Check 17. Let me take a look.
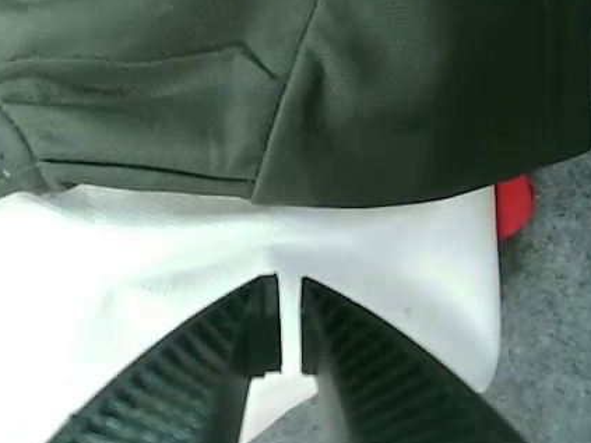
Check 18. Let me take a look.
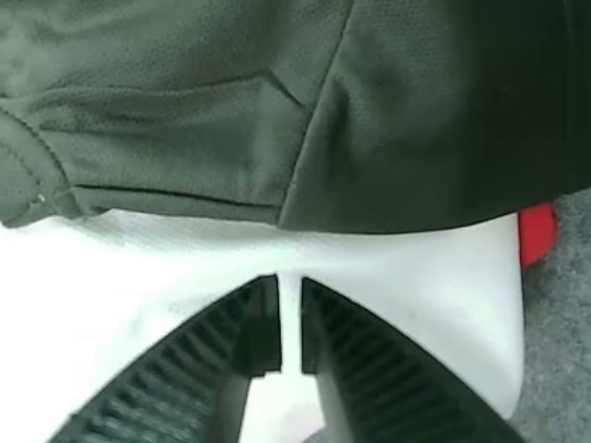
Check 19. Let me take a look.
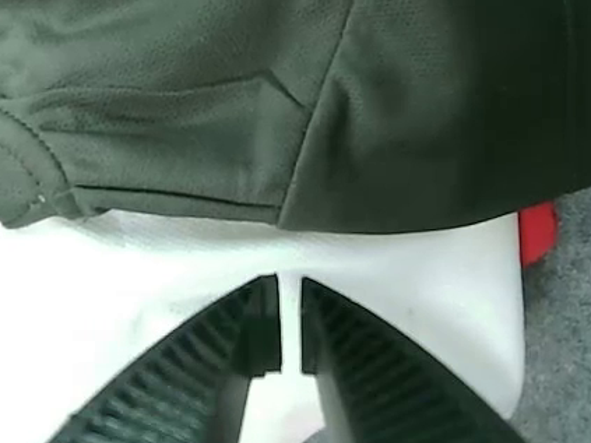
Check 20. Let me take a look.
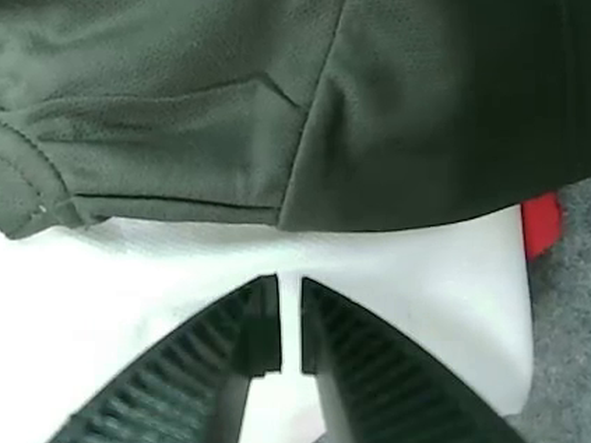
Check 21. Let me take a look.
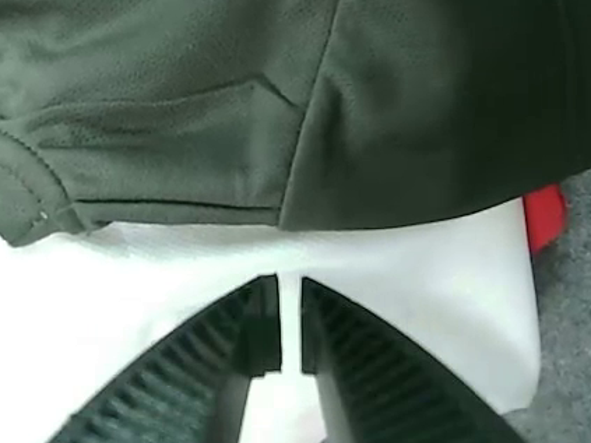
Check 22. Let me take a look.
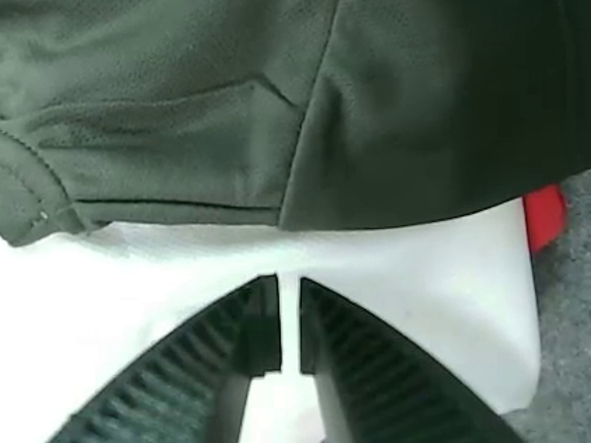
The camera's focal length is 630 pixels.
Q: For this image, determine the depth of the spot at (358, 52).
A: about 14.9 cm
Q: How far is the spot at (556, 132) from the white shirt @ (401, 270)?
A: about 5.5 cm
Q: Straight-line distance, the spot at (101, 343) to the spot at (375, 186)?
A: about 7.8 cm
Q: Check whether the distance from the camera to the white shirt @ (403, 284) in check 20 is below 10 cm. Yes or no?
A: no
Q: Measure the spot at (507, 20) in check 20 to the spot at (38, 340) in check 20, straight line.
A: about 14.3 cm
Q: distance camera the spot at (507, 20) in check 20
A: about 15.2 cm
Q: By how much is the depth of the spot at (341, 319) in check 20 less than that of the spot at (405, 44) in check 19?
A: 2.8 cm
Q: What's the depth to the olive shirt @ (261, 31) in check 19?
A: about 15.4 cm
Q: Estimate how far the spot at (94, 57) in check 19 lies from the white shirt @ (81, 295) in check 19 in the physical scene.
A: about 5.9 cm
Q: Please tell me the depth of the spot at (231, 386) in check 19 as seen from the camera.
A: about 10.4 cm
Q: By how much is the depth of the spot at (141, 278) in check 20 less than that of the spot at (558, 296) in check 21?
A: 6.8 cm
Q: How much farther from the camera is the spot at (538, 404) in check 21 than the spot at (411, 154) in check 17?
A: 8.0 cm
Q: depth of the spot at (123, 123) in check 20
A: about 15.6 cm
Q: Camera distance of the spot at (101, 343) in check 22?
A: about 16.0 cm
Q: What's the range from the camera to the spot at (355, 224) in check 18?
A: about 15.2 cm
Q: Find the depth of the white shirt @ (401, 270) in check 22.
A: about 16.8 cm
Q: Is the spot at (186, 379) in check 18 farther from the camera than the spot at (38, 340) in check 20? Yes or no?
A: no
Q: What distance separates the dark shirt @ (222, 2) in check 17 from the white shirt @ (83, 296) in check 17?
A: about 7.8 cm
